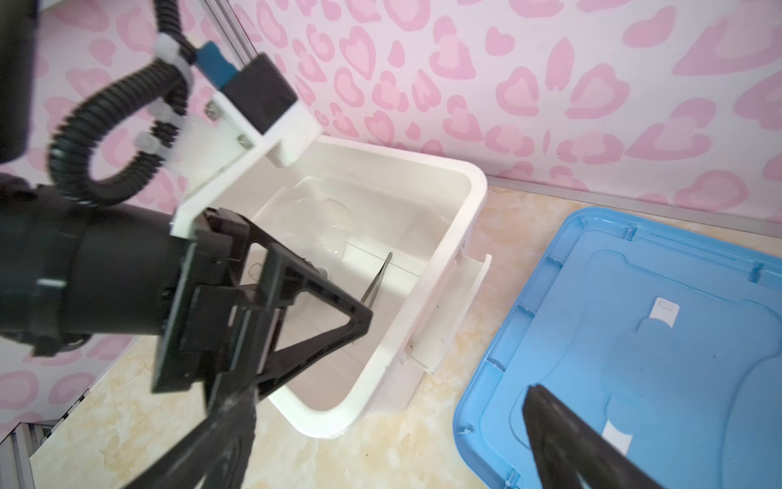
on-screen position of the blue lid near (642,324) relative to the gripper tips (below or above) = above
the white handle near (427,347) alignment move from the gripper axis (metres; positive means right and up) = (0.030, -0.063)
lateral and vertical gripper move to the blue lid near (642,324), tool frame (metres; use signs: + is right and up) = (0.267, -0.110)
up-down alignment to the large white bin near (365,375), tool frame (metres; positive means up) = -0.060
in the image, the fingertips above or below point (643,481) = above
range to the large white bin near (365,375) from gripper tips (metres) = 0.086
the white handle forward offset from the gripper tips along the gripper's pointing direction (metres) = 0.084
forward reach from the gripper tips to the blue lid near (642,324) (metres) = 0.155
